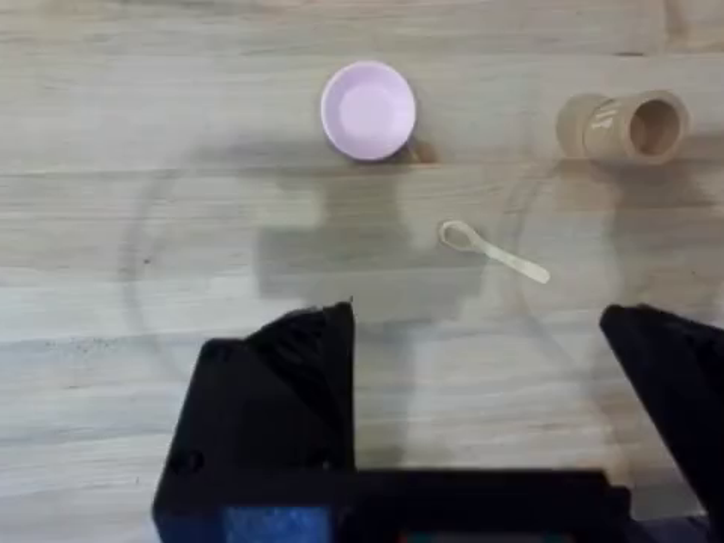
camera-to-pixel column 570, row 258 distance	50.4 centimeters
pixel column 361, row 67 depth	44.5 centimeters
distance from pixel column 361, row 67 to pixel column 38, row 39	25.1 centimeters
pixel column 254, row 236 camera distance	46.4 centimeters
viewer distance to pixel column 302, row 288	47.5 centimeters
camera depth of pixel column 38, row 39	42.3 centimeters
